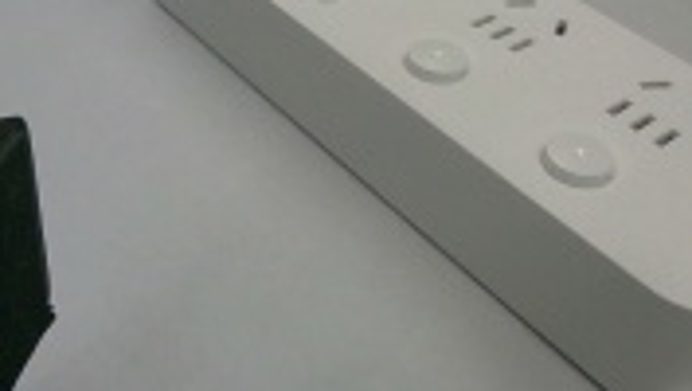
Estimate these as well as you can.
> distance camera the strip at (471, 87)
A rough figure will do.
~19 cm.
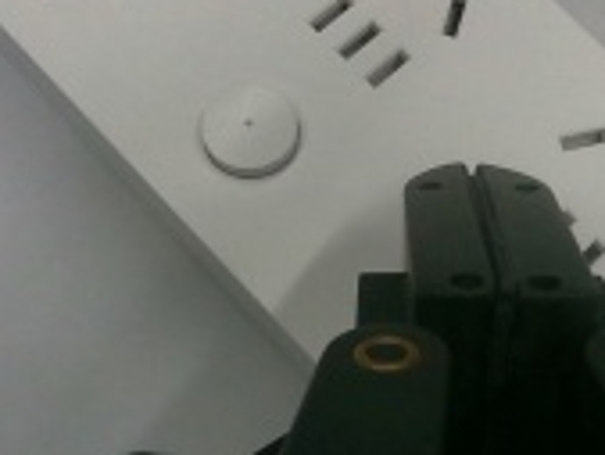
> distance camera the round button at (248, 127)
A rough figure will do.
~12 cm.
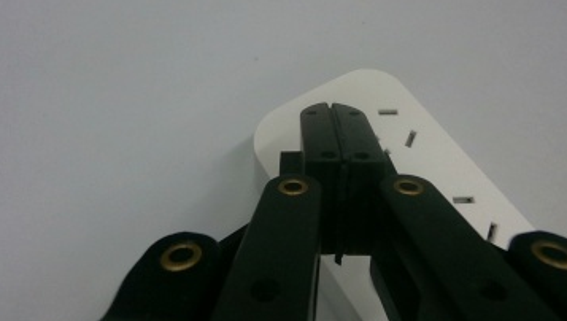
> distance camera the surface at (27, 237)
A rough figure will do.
~14 cm.
